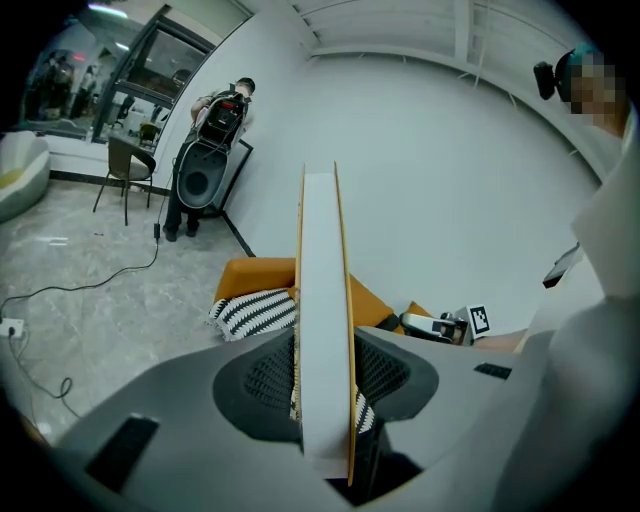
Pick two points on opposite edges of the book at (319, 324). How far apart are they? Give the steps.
Physical span ~ 3.3 cm
Endpoints: (295, 324), (353, 324)
Span in the image = 353 - 295 = 58 px
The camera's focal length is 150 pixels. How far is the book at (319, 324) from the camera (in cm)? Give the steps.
Distance from the camera = focal length * physical span / span in the image = 150 * 3.3 / 58 = 8.5 cm
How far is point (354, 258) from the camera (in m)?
1.048
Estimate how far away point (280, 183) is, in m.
1.383
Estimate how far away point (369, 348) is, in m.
0.070
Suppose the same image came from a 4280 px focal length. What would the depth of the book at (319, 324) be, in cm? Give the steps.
Distance from the camera = focal length * physical span / span in the image = 4280 * 3.3 / 58 = 243.5 cm
